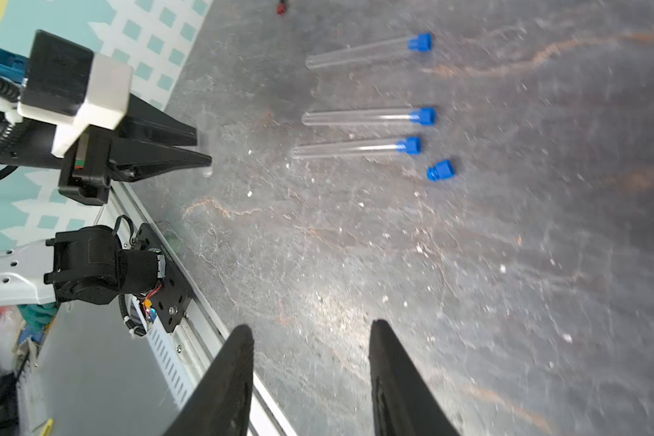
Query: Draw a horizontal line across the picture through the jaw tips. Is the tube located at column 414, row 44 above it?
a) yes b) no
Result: a) yes
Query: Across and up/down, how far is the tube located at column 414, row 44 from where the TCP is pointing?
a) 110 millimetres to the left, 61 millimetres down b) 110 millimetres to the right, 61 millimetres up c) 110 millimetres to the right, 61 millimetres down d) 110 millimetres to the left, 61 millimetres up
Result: b) 110 millimetres to the right, 61 millimetres up
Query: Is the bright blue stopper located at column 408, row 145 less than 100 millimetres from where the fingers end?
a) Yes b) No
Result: b) No
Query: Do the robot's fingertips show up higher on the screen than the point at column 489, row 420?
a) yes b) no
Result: a) yes
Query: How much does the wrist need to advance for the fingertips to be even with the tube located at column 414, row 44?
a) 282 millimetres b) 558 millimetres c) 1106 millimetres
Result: a) 282 millimetres
